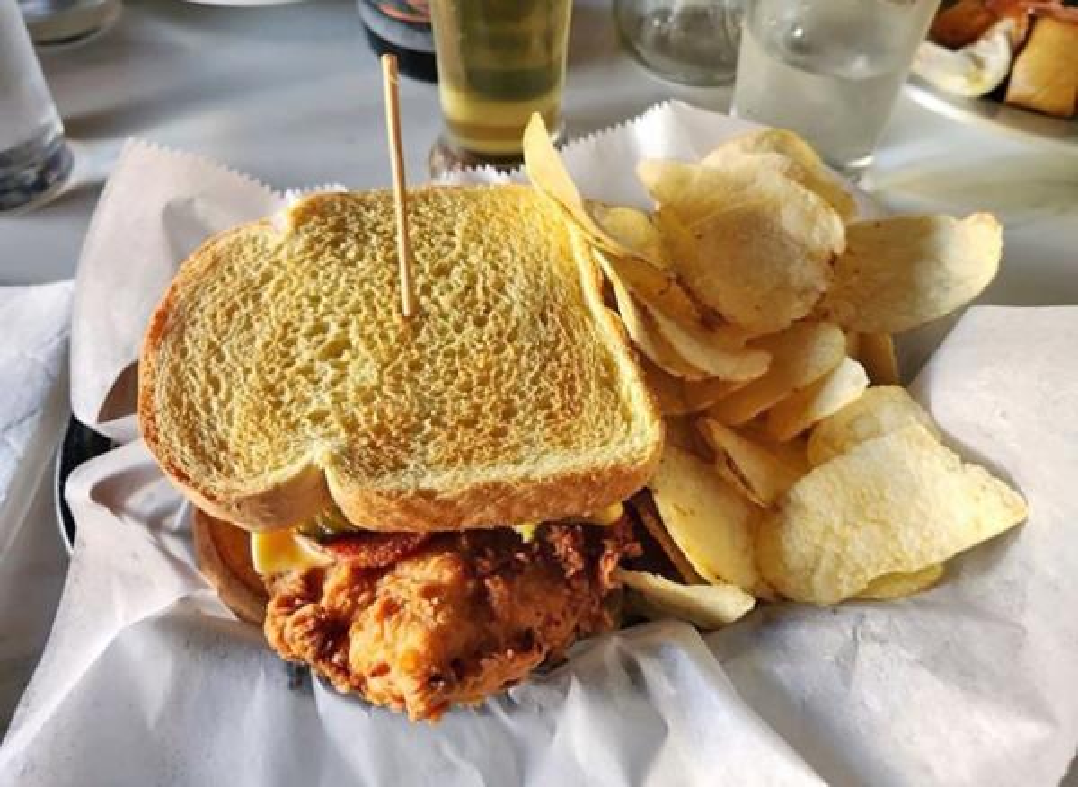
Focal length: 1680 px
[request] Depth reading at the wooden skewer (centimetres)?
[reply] 39.4 centimetres
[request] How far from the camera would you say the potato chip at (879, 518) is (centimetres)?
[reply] 39.6 centimetres
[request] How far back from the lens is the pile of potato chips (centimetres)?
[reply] 41.6 centimetres
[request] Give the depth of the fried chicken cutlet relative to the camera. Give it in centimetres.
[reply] 37.2 centimetres
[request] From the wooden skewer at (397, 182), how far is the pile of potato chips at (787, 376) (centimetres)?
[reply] 10.7 centimetres
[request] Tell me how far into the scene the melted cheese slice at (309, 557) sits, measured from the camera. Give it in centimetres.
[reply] 40.1 centimetres
